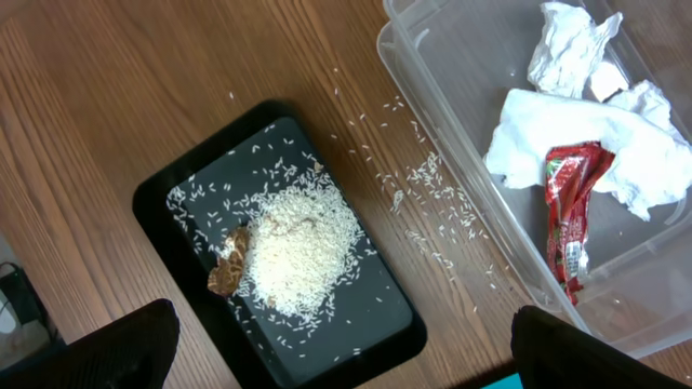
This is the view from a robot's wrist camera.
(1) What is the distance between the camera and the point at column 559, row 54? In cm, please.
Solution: about 29.8 cm
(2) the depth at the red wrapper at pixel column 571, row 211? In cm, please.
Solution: about 29.5 cm
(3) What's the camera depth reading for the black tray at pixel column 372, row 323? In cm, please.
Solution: about 36.0 cm
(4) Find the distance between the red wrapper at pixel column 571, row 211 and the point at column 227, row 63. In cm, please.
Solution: about 35.0 cm
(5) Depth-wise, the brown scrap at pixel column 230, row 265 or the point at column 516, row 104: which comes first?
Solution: the point at column 516, row 104
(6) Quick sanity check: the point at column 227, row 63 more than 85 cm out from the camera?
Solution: no
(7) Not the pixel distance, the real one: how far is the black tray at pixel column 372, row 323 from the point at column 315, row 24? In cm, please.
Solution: about 30.6 cm
